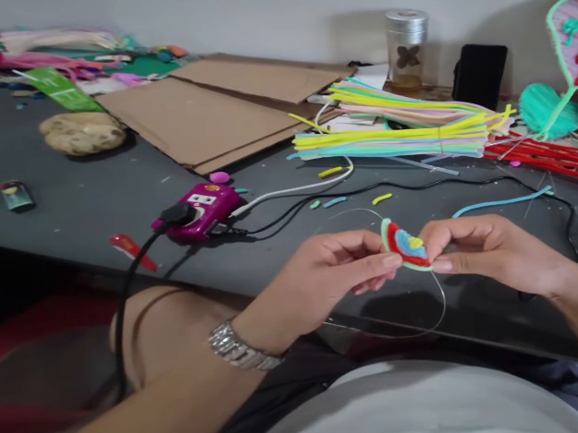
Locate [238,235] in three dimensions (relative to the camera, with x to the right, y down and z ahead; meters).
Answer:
(-0.058, 0.031, 0.439)

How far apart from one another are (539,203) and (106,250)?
0.578 meters

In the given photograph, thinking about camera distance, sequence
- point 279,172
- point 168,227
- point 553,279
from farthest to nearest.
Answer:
point 279,172 → point 168,227 → point 553,279

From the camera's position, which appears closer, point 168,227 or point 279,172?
point 168,227

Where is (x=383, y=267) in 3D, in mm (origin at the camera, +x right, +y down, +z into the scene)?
(70, 53, 227)

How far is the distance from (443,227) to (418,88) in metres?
0.475

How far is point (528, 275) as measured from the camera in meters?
0.181

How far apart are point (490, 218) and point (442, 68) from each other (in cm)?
52.2

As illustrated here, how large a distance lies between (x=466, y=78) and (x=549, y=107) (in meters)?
0.165

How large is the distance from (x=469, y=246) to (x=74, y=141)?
2.028 feet

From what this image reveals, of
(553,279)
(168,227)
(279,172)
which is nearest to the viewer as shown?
(553,279)

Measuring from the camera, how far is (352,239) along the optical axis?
0.254m

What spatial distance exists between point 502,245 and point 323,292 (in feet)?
0.464

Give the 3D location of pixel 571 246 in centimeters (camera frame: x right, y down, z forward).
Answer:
(34.4, 5.6, 29.0)

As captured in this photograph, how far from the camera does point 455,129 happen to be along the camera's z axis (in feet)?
1.291

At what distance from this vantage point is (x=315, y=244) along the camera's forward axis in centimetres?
25.4

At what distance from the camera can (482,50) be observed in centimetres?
40.7

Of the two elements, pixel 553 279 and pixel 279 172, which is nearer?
pixel 553 279

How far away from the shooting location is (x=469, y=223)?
20.9cm

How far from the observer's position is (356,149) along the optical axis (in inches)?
17.98

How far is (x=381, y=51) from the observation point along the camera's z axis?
570 mm

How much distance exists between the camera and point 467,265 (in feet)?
0.667
